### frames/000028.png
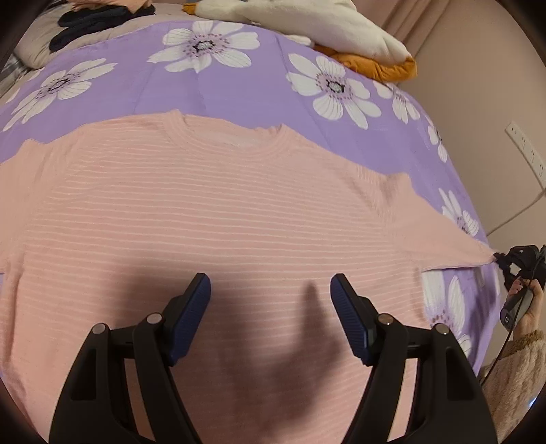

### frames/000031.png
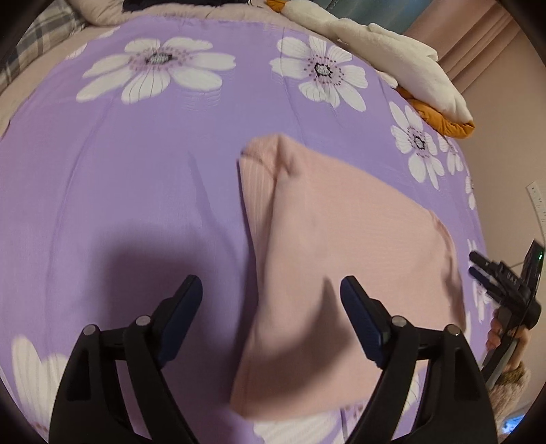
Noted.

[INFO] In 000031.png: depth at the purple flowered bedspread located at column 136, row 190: 13.1cm
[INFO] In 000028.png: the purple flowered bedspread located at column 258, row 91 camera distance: 27.5cm
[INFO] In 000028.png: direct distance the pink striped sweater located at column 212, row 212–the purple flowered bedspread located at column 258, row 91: 23.5cm
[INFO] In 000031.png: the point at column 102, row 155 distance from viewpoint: 12.7cm
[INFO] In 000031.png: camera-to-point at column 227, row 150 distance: 18.4cm
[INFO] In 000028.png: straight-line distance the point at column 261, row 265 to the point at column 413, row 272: 15.8cm
